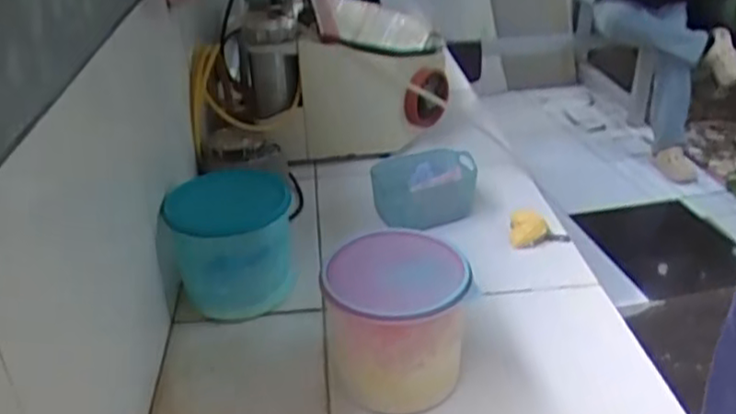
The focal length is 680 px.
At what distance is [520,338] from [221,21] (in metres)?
1.365

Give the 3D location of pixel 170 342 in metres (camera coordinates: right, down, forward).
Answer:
(-0.259, 0.178, 0.898)

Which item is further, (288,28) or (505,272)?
(288,28)

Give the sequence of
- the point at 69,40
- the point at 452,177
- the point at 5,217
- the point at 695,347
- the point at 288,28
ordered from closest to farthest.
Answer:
the point at 69,40, the point at 5,217, the point at 452,177, the point at 288,28, the point at 695,347

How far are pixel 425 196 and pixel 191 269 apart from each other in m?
0.373

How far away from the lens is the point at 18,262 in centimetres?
101.3

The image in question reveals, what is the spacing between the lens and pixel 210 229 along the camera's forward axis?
33.89 inches

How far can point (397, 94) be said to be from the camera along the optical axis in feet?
5.205

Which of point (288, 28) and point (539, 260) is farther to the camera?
point (288, 28)

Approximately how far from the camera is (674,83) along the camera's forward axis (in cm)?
261.3

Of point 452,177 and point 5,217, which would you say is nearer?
point 5,217

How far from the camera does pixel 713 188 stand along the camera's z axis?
251.5cm

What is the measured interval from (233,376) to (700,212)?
2.135 metres

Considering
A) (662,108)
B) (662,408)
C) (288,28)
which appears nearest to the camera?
(662,408)

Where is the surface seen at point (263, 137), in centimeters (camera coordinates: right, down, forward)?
(-18.4, -12.3, 120.7)

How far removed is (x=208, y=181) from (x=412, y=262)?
35.3cm

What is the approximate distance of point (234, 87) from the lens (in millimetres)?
1507

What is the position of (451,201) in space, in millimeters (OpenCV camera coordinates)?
(133, -10, 1088)

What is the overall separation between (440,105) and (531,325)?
52.9 centimetres

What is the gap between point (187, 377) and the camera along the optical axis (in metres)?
0.846

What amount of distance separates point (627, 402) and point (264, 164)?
69.6 cm

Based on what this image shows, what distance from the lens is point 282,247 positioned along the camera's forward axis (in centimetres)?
95.4

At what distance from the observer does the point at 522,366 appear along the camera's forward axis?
81.4cm
